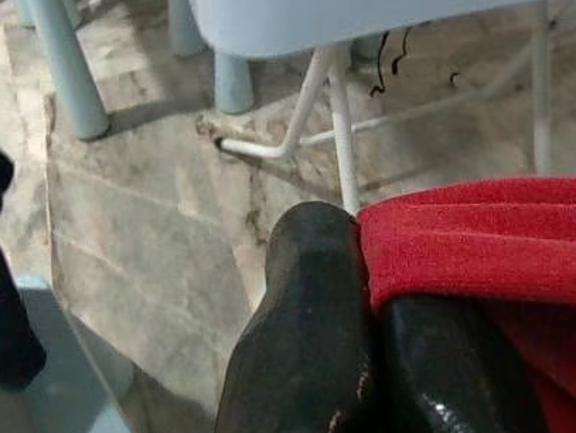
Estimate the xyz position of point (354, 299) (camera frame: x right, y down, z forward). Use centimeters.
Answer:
(0.8, 0.9, 6.5)

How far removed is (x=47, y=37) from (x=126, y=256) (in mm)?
396

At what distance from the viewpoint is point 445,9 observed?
210mm

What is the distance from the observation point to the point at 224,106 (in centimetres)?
117.4

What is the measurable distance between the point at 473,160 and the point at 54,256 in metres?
0.761

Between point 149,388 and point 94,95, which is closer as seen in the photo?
point 149,388

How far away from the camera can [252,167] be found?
1083mm

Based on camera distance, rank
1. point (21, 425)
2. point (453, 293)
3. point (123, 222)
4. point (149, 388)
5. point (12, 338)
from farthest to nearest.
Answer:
point (123, 222) → point (149, 388) → point (21, 425) → point (12, 338) → point (453, 293)

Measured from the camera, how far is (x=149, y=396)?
82.7 centimetres

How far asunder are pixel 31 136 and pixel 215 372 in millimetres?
624

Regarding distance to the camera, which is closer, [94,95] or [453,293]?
[453,293]

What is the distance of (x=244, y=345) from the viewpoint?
0.205 feet

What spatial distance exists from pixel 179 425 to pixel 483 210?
79.7 cm

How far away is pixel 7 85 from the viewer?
124.0 cm

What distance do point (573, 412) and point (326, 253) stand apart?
4.1 centimetres

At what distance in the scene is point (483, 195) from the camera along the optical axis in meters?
0.088

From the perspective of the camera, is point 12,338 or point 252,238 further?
point 252,238

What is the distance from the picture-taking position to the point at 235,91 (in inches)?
45.37

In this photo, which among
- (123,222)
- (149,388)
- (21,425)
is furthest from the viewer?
(123,222)

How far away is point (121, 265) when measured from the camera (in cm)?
95.4

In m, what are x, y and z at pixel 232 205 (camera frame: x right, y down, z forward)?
(-0.097, -0.020, 1.029)

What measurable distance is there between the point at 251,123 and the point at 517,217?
3.606 ft

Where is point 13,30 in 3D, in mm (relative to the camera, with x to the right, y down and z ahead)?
(-645, -439, 1364)
